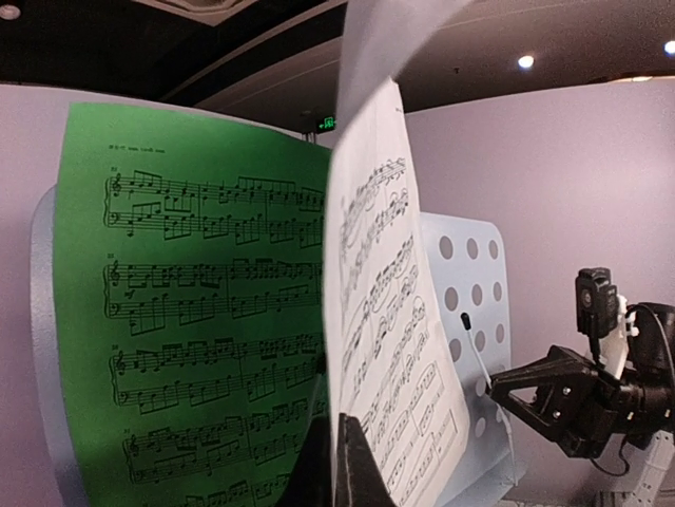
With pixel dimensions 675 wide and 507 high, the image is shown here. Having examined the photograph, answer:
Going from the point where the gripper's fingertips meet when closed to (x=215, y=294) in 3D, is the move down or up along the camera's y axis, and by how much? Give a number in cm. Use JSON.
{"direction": "up", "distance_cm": 3.0}

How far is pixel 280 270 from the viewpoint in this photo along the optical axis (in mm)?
192

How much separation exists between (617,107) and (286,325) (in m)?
0.757

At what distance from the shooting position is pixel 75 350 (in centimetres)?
12.5

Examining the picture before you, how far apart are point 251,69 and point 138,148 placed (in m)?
2.781

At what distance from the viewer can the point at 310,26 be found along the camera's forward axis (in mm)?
2008

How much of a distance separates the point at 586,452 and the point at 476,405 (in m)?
0.108

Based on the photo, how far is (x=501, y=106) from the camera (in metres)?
0.666

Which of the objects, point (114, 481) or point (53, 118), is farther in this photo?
point (53, 118)

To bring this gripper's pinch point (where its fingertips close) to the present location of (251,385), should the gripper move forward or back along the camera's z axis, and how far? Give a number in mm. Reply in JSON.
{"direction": "forward", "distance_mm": 79}

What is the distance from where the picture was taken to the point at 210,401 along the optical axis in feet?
0.518

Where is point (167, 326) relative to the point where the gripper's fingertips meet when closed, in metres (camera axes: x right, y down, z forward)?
(-0.078, -0.016, 0.059)

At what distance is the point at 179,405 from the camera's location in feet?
0.489

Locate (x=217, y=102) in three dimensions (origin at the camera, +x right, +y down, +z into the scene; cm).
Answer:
(-110.2, -137.6, 309.4)

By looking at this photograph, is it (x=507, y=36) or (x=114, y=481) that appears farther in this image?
(x=507, y=36)

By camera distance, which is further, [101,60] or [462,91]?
[462,91]

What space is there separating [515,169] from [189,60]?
103.61 inches

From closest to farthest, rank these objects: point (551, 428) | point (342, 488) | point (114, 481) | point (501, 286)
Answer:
1. point (342, 488)
2. point (114, 481)
3. point (551, 428)
4. point (501, 286)

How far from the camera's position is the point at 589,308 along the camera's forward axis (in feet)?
0.762

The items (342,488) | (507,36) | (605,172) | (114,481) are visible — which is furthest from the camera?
(507,36)

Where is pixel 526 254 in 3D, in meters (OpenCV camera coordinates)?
(0.393, 0.011, 0.665)

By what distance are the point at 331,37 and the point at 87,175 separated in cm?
243.7

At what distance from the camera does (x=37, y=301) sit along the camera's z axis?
0.119m

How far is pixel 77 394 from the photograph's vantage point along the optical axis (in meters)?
0.121

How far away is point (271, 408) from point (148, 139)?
0.152m

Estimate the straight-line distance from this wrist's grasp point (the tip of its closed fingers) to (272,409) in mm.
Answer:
96

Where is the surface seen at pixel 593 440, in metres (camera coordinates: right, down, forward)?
(0.195, 0.145, 0.195)
